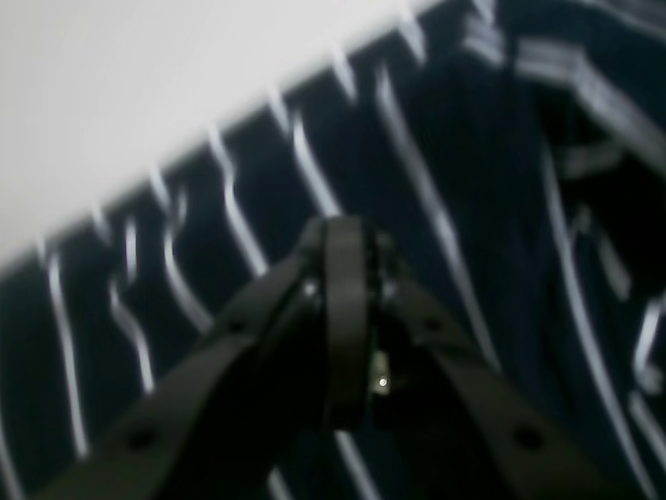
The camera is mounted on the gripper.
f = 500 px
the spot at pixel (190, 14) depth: 185 millimetres
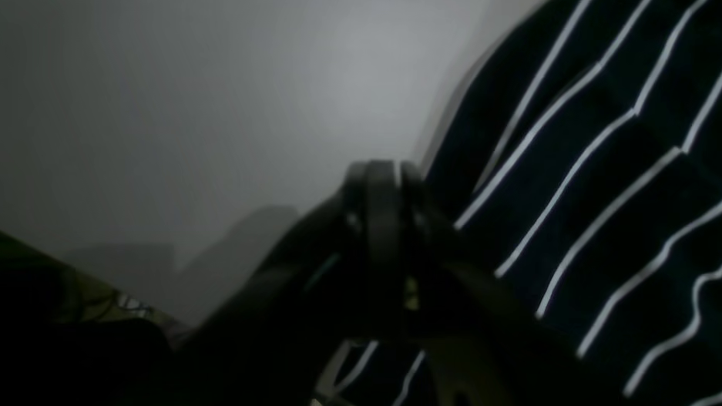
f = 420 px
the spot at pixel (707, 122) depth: 184 millimetres
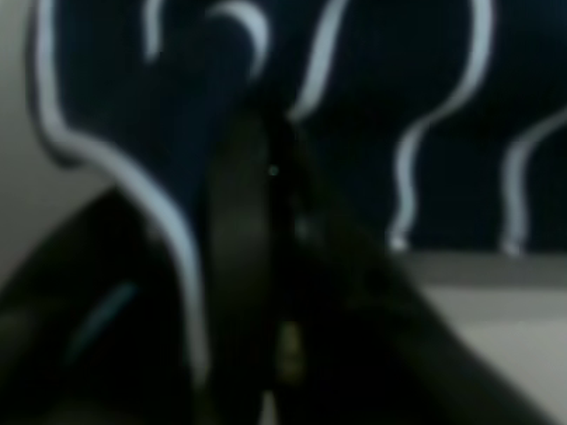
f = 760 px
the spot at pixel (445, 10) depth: 184 millimetres
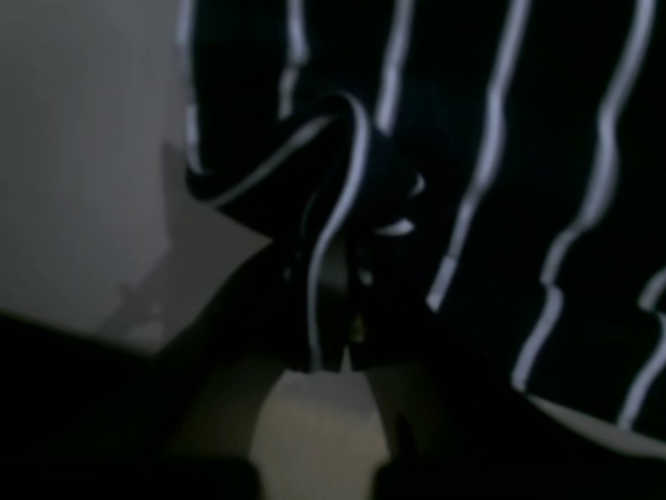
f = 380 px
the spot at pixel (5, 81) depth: 107 millimetres
